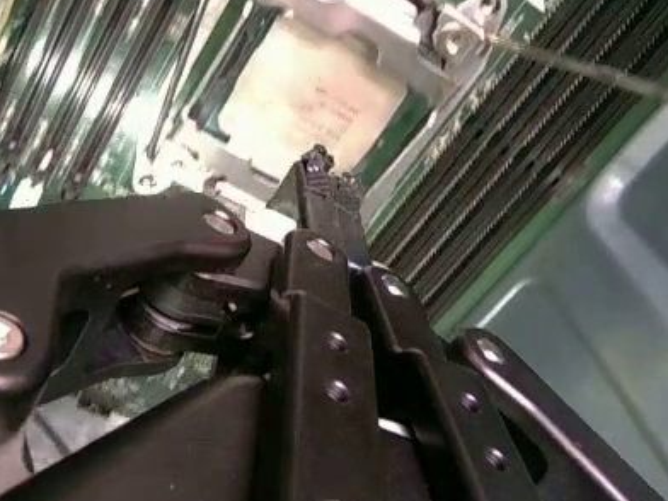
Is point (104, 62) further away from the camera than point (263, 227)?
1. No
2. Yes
2
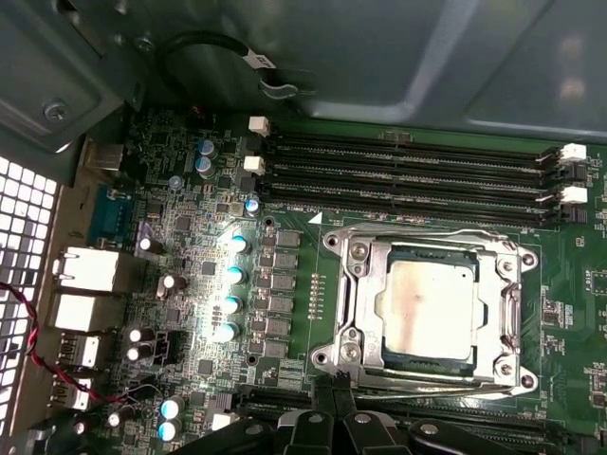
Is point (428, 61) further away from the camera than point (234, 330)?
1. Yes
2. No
2
